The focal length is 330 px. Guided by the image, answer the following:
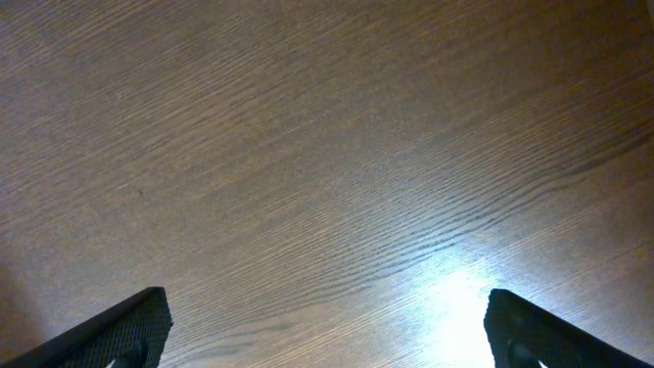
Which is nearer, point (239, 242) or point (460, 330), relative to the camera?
point (239, 242)

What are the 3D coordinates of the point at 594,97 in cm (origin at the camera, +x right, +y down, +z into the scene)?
(22.4, -7.0, 27.2)

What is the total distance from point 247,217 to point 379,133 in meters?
0.126

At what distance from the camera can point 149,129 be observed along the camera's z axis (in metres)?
0.254

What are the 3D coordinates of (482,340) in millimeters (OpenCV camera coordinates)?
(146, 146, 303)

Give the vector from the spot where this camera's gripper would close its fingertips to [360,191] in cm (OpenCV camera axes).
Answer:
(3.0, -2.8, 17.8)

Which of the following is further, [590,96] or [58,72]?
[590,96]

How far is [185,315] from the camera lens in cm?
28.2

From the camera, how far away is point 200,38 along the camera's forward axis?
0.245 metres

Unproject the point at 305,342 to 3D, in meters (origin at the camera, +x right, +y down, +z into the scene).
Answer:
(-0.017, 0.142, 0.292)

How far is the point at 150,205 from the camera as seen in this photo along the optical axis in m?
0.264

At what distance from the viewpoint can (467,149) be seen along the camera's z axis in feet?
0.893

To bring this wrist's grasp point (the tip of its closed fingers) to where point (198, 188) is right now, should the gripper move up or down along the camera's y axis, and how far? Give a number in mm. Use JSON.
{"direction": "up", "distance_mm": 30}

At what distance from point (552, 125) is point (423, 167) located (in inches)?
4.48

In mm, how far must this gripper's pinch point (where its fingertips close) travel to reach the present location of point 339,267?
192

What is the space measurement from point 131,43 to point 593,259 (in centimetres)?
42.6

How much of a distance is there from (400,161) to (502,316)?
19.2cm

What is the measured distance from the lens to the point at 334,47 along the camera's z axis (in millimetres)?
252

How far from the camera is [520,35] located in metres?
0.260

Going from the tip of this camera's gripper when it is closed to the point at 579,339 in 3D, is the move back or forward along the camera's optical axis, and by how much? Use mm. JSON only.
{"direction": "back", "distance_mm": 31}

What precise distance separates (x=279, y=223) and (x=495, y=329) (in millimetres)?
202

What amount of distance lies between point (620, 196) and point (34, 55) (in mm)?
486

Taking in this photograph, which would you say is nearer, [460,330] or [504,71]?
[504,71]

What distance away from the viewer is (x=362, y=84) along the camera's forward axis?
25.8 centimetres

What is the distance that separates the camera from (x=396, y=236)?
0.922 feet
